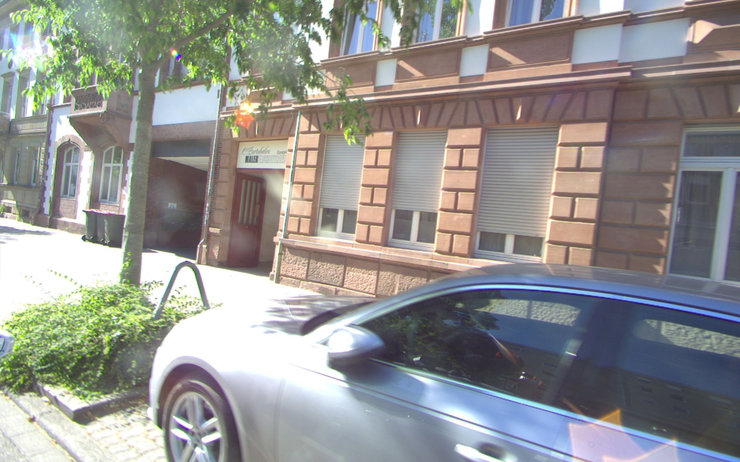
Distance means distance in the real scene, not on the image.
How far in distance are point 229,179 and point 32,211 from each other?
13493mm

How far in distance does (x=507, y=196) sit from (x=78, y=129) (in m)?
15.6

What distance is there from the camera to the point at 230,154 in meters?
10.5

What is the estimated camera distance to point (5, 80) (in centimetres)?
2036

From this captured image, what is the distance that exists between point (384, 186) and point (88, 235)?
11.1 metres

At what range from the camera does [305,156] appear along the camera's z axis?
8826 mm

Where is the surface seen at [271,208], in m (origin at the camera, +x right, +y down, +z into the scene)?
(-3.18, -1.00, 12.06)

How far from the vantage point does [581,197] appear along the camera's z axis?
19.4 feet

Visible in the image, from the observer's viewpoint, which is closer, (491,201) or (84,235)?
(491,201)

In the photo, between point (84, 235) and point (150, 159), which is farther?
point (84, 235)

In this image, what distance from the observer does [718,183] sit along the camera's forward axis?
580 centimetres

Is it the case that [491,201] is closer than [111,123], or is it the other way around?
[491,201]

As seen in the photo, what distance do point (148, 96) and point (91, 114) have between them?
11883mm

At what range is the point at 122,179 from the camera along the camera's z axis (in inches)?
532

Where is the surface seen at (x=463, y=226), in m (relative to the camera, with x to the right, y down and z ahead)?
(1.65, -0.25, 6.86)

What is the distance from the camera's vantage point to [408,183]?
25.1 feet

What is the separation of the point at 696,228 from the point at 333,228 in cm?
663

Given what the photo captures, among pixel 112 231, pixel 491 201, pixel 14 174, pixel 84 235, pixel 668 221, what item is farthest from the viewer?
pixel 14 174

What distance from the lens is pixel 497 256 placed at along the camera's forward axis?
22.3ft

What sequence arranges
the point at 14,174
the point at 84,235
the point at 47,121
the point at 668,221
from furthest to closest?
the point at 14,174 > the point at 47,121 > the point at 84,235 > the point at 668,221

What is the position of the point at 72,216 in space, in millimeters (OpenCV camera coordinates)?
(-12298, -1002, 15639)

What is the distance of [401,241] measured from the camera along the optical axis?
8.11 m

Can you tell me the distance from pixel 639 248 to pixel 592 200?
928mm
